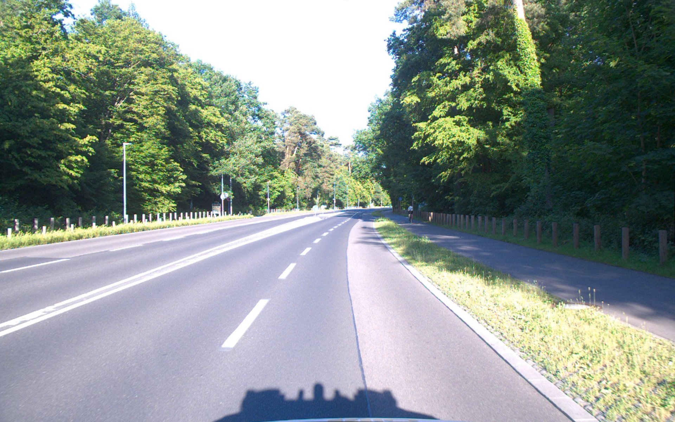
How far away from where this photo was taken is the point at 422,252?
17.1 m

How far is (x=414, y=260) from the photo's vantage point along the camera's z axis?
15977 mm

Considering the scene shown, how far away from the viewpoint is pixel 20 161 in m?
31.0

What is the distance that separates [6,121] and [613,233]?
28.5 metres

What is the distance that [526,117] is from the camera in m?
28.7

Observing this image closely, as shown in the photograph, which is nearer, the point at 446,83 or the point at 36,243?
the point at 36,243

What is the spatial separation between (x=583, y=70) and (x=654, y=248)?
23.4ft

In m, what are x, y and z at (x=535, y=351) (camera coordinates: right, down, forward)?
(2.07, 1.47, 6.10)

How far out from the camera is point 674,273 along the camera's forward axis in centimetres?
1190

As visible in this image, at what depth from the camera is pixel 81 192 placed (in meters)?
37.8

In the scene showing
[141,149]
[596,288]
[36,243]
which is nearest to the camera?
[596,288]

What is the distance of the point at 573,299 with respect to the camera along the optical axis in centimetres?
912

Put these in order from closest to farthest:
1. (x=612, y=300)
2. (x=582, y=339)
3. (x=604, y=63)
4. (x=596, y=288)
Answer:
1. (x=582, y=339)
2. (x=612, y=300)
3. (x=596, y=288)
4. (x=604, y=63)

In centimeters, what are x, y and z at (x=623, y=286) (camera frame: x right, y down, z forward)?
(513, 137, 1038)

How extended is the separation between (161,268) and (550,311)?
8.93 metres

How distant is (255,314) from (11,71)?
1160 inches

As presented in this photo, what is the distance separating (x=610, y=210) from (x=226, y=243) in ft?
46.6

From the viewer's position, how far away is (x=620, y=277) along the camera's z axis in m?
11.6

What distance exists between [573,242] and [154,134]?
1627 inches

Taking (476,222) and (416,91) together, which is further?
(416,91)

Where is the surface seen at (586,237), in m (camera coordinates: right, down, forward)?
(8.06, 0.94, 18.77)

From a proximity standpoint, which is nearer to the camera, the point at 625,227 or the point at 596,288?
the point at 596,288

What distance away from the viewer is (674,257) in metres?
12.8
